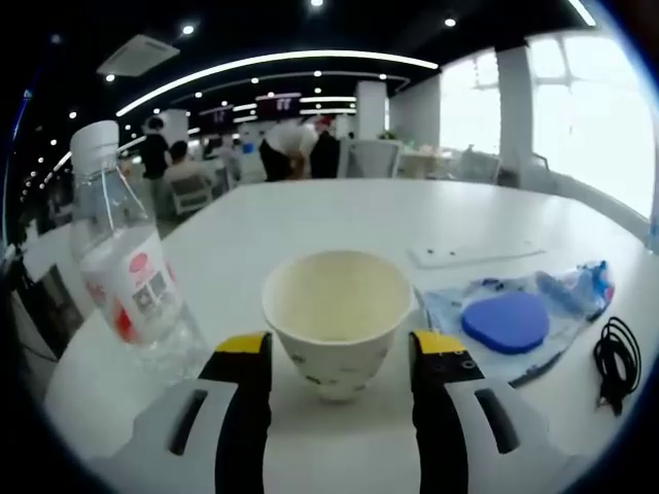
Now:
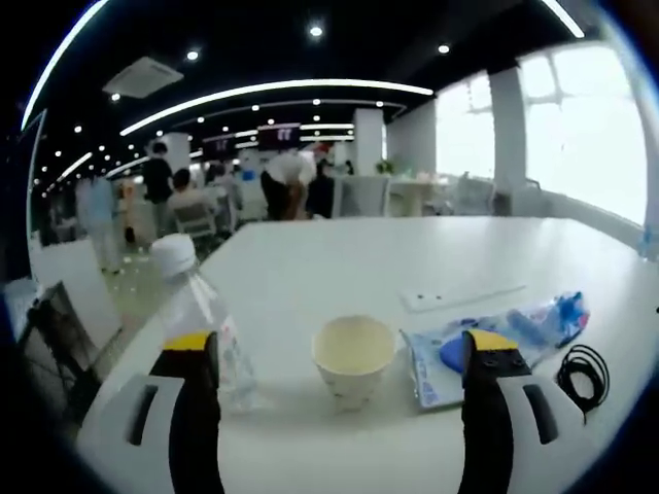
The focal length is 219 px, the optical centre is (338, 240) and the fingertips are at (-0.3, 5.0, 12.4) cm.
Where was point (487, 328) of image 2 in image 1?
[513, 291]
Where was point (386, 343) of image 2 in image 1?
[398, 292]
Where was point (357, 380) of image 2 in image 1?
[346, 352]
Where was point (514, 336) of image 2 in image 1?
[545, 301]
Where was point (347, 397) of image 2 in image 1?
[329, 382]
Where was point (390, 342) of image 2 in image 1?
[404, 291]
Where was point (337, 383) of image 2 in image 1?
[309, 359]
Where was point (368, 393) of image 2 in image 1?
[364, 376]
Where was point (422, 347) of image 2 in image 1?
[439, 309]
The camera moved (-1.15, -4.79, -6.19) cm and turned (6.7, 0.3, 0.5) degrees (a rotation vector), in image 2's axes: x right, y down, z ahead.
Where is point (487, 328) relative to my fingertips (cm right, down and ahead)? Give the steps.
In image 1: (513, 291)
Lens distortion: too large to triangulate
Estimated depth ≈ 23.6 cm
Right of the camera ≈ 21.0 cm
Down from the camera ≈ 12.4 cm
From the fingertips = (right, down, depth) − fingertips = (21.0, 12.4, 23.6) − (-0.3, 5.0, 12.4) = (21.3, 7.4, 11.2) cm
Between the fingers? no
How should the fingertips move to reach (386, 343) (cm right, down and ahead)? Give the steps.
In image 1: (398, 292)
Lens distortion: too large to triangulate
Estimated depth ≈ 16.2 cm
Right of the camera ≈ 4.0 cm
Down from the camera ≈ 8.4 cm
From the fingertips = (right, down, depth) − fingertips = (4.0, 8.4, 16.2) − (-0.3, 5.0, 12.4) = (4.3, 3.4, 3.8) cm
Between the fingers? no
